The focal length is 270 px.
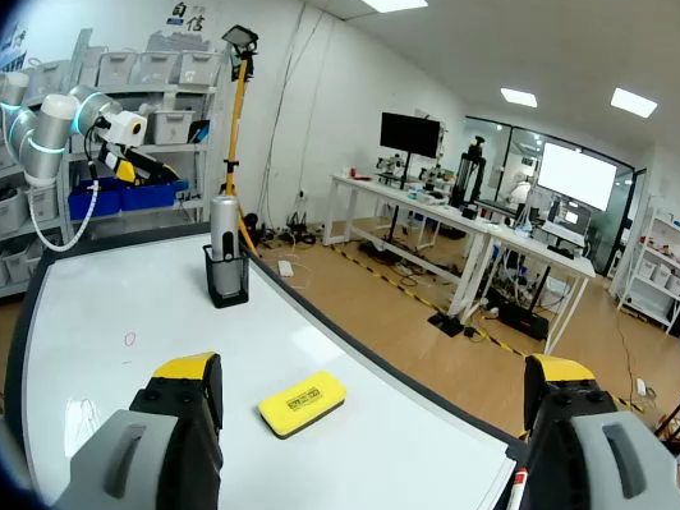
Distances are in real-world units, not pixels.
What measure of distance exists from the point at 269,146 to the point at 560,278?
4.052 metres

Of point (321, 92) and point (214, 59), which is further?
point (321, 92)

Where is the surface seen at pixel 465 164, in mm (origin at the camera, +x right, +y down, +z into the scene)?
(1831, -1338, 3494)

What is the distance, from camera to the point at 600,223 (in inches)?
130.42

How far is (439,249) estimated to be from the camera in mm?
3343

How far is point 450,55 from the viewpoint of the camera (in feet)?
8.955

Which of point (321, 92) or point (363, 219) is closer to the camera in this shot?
point (321, 92)

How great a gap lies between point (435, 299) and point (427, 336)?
538mm

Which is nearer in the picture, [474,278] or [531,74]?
[474,278]

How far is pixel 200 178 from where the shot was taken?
6.544ft

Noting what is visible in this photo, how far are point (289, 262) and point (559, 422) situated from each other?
7.830 ft

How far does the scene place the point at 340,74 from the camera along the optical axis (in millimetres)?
2695

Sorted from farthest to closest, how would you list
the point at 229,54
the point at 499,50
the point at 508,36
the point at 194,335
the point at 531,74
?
the point at 531,74
the point at 499,50
the point at 508,36
the point at 229,54
the point at 194,335

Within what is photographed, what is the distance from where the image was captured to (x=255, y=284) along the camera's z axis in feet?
1.835

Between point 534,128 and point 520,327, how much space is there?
462.8cm

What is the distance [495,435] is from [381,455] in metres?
0.166

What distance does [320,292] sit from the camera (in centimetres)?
202.2

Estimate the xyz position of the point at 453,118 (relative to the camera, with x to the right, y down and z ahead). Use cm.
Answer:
(224.9, -280.0, 463.8)

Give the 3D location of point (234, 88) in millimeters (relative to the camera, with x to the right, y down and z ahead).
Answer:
(-1013, -1478, 1985)

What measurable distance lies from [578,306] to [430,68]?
411.3 centimetres

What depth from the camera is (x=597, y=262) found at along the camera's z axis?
344.9 centimetres

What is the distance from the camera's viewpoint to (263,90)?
2.229m

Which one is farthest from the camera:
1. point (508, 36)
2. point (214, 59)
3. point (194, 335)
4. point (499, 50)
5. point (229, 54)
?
point (499, 50)
